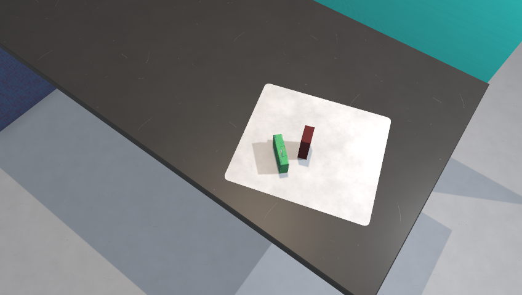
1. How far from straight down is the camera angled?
~30°.
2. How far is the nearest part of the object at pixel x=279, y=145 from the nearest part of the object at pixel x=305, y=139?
~2.5 centimetres.
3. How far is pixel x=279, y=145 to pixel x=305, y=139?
~5.2 centimetres.
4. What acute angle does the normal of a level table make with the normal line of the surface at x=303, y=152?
~90°.
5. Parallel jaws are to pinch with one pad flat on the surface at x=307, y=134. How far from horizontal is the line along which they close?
~90°.
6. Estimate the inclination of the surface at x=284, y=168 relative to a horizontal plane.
~90°.
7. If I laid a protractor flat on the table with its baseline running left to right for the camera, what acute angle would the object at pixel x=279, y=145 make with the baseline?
~80°.
